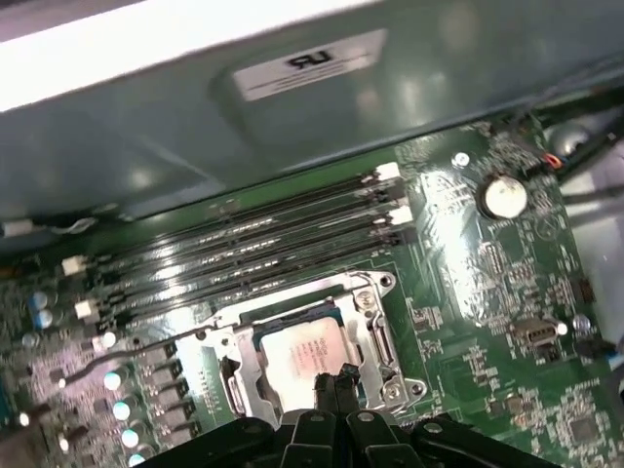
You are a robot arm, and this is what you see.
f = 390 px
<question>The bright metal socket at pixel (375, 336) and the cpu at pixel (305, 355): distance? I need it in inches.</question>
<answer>1.4 in</answer>
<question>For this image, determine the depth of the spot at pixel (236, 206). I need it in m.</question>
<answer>0.189 m</answer>
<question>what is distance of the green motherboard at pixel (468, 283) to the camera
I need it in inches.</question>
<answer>7.5 in</answer>
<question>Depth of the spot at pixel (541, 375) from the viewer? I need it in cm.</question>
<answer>19.2 cm</answer>
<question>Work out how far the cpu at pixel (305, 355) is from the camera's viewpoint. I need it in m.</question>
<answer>0.183 m</answer>
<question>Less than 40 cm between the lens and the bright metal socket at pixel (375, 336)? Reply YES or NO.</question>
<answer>YES</answer>
